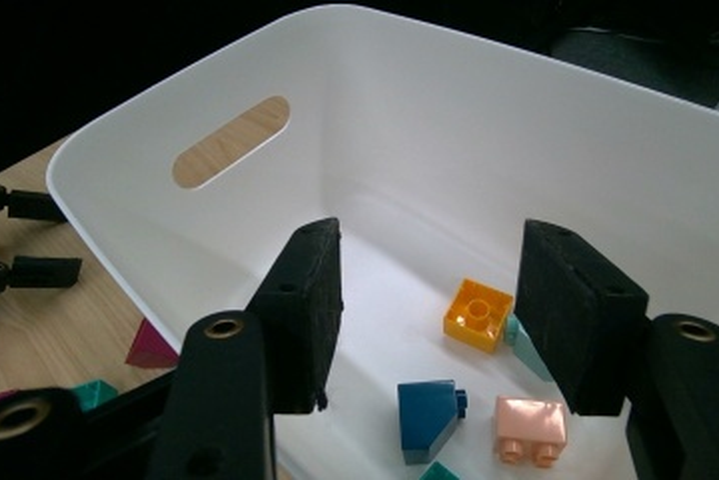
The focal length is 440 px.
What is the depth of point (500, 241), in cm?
28.4
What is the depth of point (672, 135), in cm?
17.3
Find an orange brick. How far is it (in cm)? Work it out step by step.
Position in the image: (476, 313)
Edges: (467, 343), (489, 287)
Span in the image = √((489 - 467)² + (343 - 287)²) = 60 px
Real span ≈ 3.5 cm
Depth = focal length · real span / span in the image = 440 · 3.5 / 60 = 25.7 cm
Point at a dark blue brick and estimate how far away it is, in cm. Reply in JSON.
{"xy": [428, 419], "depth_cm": 20.6}
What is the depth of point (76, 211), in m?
0.172
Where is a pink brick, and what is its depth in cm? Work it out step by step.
Position in the image: (532, 429)
Edges: (496, 428), (566, 437)
Span in the image = √((566 - 496)² + (437 - 428)²) = 71 px
Real span ≈ 3.1 cm
Depth = focal length · real span / span in the image = 440 · 3.1 / 71 = 19.2 cm
